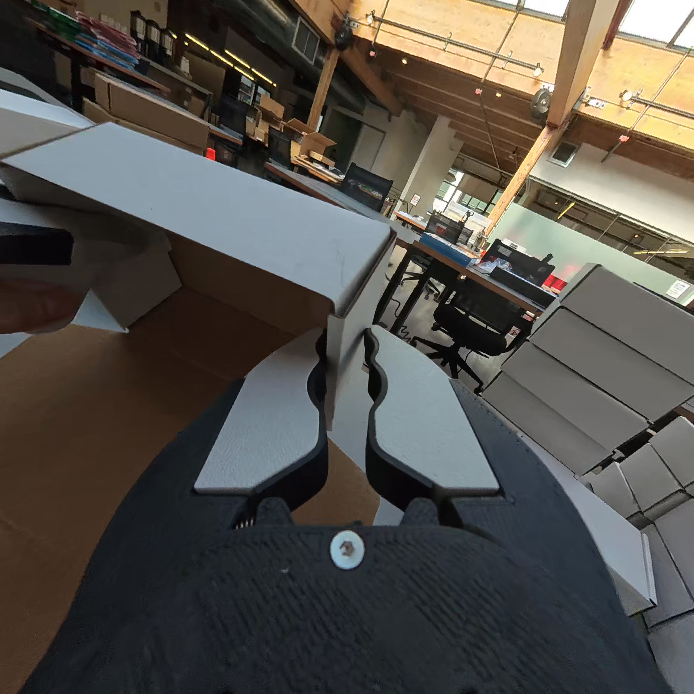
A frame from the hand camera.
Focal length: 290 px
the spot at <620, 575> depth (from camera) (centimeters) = 27
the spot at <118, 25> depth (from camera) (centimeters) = 474
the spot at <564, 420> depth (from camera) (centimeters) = 37
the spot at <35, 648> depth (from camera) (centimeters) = 12
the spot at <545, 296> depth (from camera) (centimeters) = 154
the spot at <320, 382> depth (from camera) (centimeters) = 11
